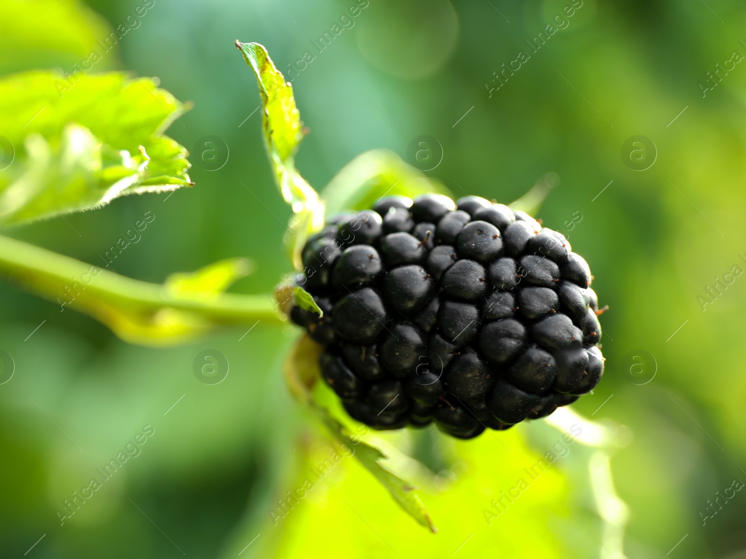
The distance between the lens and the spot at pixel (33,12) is 0.099 meters.
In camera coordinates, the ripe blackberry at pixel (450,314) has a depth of 0.073 meters.
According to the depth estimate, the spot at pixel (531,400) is 0.072 meters from the camera.
